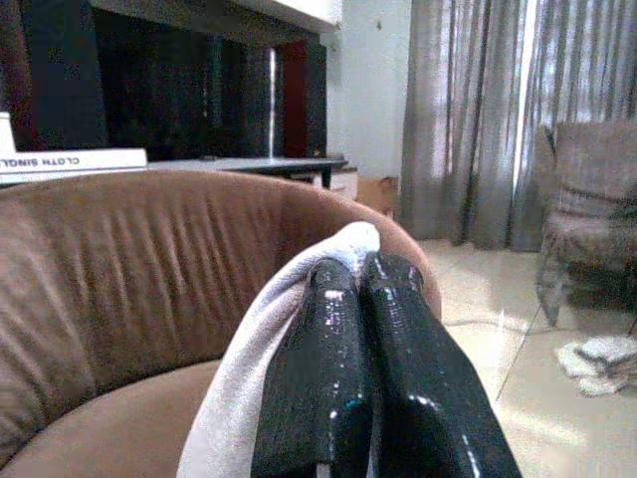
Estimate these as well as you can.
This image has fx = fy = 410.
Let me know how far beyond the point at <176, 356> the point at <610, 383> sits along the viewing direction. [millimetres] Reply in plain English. About 528 millimeters further away.
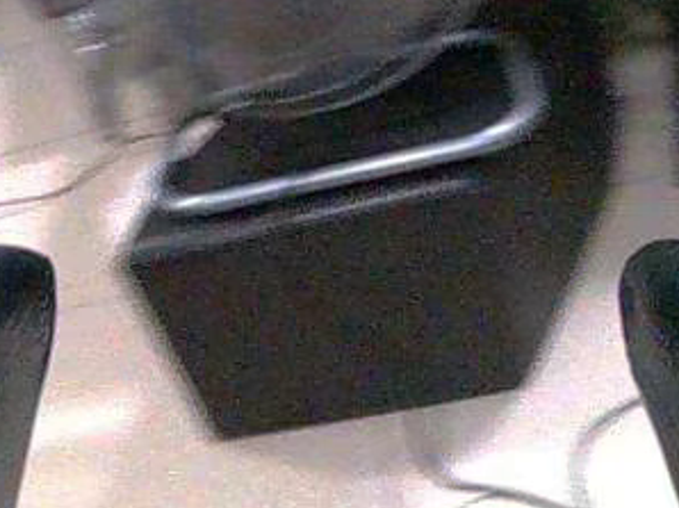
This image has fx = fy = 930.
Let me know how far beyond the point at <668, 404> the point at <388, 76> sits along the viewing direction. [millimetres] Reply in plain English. About 807 millimeters further away.
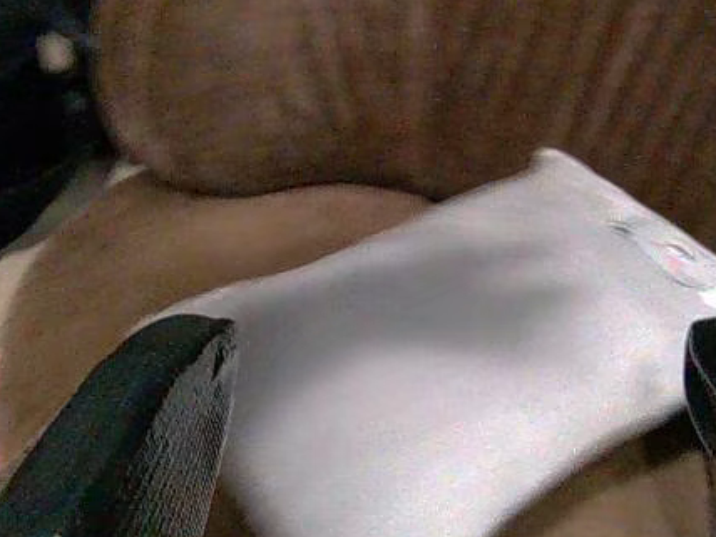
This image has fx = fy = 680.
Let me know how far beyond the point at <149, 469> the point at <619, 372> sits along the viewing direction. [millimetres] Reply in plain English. About 351 millimeters further away.
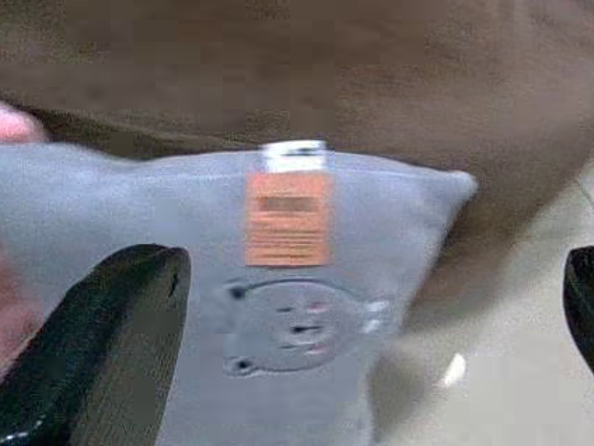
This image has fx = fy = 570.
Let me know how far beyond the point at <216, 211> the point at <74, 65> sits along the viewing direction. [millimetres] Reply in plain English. About 75 millimeters further away.
